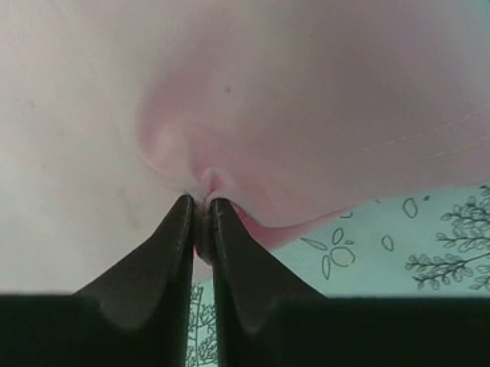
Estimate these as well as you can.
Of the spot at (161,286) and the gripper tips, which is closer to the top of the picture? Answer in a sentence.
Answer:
The gripper tips are closer to the top edge than the spot at (161,286).
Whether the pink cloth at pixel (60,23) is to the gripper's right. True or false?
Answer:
False
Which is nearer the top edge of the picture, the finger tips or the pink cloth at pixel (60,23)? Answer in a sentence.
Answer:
The pink cloth at pixel (60,23) is closer to the top edge than the finger tips.
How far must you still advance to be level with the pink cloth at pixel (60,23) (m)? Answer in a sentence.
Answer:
Projected onto the approach axis, the distance from the fingertips to the pink cloth at pixel (60,23) comes to 0.053 metres.
